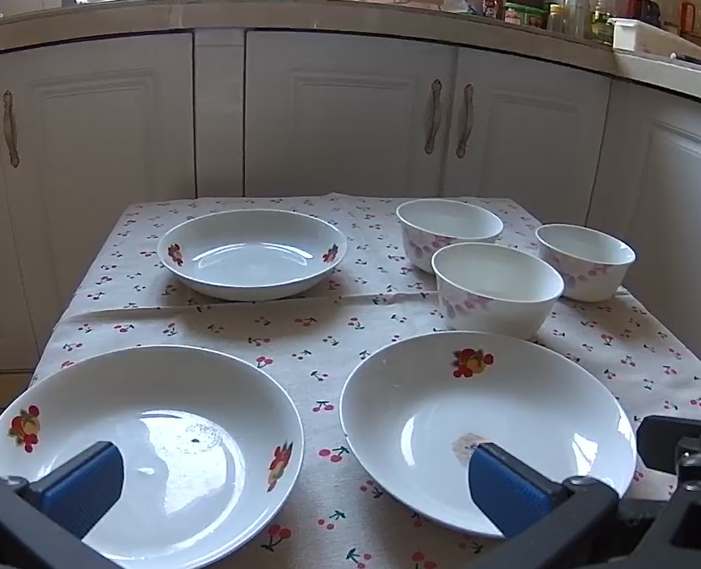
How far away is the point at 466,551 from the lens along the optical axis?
0.238 metres

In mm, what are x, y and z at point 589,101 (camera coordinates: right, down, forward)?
(504, -385, 986)

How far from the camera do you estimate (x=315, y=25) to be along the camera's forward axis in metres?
0.788

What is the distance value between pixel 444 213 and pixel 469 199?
0.643 feet

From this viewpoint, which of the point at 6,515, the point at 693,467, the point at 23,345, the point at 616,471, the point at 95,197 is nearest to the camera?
the point at 6,515

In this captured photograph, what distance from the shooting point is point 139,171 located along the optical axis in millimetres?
869

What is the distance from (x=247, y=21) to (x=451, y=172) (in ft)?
1.540

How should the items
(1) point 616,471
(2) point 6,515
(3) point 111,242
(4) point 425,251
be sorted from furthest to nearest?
(3) point 111,242 > (4) point 425,251 > (1) point 616,471 > (2) point 6,515

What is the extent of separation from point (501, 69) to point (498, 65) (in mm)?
12

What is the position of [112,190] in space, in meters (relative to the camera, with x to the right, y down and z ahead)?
(-0.419, -0.174, 0.870)

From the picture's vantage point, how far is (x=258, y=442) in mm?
285

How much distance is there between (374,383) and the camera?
32.6cm

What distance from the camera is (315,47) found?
2.760 feet

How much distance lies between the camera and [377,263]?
1.764 ft

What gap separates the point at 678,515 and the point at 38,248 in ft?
3.402

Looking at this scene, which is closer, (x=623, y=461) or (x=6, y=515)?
(x=6, y=515)

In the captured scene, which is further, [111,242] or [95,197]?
[95,197]

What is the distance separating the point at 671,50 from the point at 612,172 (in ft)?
1.111

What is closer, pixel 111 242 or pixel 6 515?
pixel 6 515

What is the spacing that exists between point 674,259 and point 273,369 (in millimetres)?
828

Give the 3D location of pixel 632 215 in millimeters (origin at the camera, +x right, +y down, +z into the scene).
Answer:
(578, -148, 970)

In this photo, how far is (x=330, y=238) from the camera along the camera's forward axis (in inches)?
20.67

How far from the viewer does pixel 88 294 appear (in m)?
0.444
